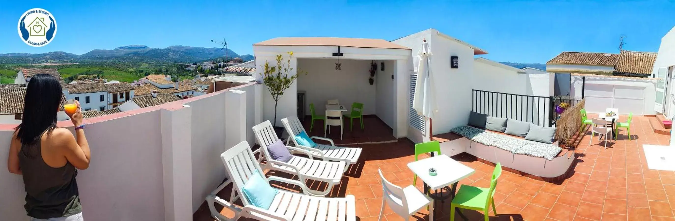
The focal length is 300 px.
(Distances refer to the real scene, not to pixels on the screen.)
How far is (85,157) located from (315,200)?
95.3 inches

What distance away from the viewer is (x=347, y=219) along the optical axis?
11.0 ft

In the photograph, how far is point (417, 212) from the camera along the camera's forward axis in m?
3.90

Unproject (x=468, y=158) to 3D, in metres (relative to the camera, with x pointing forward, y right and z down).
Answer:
(6.82, 3.01, 1.11)

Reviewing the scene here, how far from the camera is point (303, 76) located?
38.3 ft

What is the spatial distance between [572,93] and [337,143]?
1456 cm

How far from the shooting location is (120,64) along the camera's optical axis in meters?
75.5

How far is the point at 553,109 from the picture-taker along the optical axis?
757 cm

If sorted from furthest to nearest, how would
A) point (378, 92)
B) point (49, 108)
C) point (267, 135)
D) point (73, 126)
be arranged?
point (378, 92)
point (267, 135)
point (73, 126)
point (49, 108)

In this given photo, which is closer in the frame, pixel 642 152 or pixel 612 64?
pixel 642 152

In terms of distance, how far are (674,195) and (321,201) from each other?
534 centimetres

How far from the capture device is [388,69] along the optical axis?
10102 mm

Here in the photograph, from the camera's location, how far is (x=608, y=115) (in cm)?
845

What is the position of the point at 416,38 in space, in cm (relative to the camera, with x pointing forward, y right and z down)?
(758, 204, -184)

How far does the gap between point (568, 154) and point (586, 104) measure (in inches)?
522

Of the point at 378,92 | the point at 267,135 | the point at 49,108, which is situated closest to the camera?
the point at 49,108

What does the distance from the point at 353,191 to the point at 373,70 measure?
24.6ft

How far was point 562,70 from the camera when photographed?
1387 inches

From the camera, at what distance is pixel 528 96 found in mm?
6949

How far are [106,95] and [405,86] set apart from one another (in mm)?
72161

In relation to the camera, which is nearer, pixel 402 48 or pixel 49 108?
pixel 49 108

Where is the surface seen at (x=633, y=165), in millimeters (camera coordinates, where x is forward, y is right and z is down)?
(6004, 6010, 1116)

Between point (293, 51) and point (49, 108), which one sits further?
point (293, 51)
